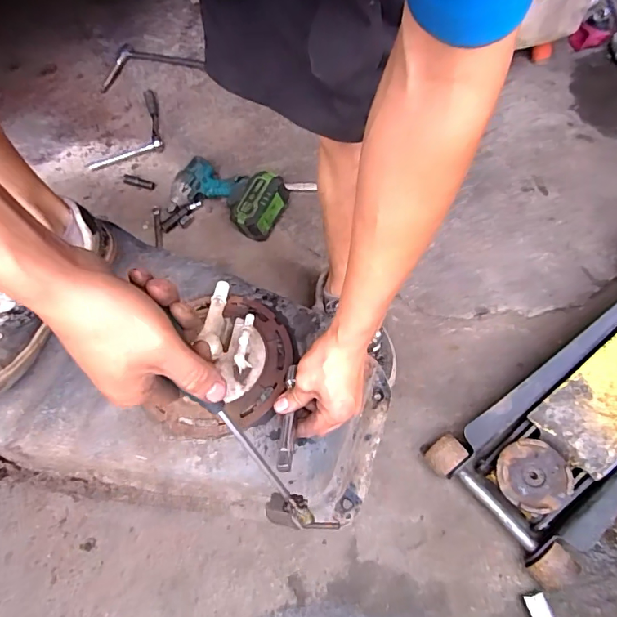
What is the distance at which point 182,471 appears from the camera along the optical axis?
1.637 feet

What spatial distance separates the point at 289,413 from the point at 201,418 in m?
0.10

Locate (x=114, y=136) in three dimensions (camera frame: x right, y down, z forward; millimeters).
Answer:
(-519, -452, 1301)

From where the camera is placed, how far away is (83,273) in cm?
25.7

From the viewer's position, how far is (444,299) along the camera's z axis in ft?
3.02

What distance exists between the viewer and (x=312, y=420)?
458 mm

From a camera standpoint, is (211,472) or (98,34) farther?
(98,34)

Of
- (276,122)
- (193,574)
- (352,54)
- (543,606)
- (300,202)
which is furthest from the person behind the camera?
(276,122)

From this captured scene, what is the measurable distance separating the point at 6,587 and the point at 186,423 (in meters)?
0.48

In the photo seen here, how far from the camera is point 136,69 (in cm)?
142.4

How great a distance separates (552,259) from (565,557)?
56.7 centimetres

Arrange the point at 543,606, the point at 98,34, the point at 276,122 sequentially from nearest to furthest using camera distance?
the point at 543,606
the point at 276,122
the point at 98,34

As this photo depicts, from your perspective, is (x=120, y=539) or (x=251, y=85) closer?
(x=251, y=85)

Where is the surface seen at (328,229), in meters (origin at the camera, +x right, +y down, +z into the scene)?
(0.032, -0.117, 0.724)

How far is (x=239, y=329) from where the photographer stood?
0.57 meters

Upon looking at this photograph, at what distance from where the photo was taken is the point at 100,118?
134.6 centimetres

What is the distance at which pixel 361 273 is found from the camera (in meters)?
0.38

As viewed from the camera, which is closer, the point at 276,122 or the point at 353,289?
the point at 353,289

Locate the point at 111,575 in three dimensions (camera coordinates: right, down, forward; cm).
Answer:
(-30.4, 41.4, 68.4)

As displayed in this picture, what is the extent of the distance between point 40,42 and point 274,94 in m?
1.33

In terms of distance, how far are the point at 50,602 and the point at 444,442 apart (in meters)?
0.65

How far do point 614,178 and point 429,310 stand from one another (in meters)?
0.55

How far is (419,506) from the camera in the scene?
708 millimetres
